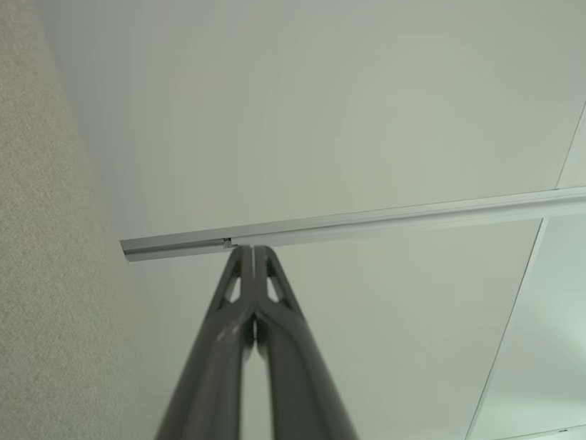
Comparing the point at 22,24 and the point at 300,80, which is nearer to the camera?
the point at 22,24

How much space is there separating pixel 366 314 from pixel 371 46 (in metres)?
0.494

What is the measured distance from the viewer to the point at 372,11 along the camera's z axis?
44.4cm

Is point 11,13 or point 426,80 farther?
point 426,80

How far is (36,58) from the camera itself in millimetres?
252

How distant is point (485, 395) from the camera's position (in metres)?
0.921

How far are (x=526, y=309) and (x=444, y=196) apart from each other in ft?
1.226

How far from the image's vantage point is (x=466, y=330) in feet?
2.544

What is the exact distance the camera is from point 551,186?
607 millimetres

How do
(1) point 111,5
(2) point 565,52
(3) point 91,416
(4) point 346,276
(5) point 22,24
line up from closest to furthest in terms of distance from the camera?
(5) point 22,24 → (3) point 91,416 → (1) point 111,5 → (2) point 565,52 → (4) point 346,276

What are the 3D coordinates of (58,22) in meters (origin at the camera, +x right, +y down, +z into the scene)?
(-0.313, -0.265, 0.429)

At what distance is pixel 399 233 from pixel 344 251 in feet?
0.320

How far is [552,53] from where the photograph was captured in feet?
1.611

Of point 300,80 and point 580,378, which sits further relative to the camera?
point 580,378

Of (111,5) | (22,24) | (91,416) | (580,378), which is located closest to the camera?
(22,24)

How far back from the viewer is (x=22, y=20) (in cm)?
23.5

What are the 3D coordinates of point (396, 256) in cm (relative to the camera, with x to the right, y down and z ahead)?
(18.4, 6.5, 65.4)

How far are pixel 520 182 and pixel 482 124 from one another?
0.444 ft

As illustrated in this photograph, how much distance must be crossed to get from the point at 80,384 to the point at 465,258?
625 millimetres

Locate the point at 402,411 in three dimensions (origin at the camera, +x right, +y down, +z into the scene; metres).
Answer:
(0.269, 0.476, 0.910)

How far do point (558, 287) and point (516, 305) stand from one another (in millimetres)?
84

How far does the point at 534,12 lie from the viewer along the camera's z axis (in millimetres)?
464

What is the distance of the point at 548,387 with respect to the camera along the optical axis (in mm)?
918
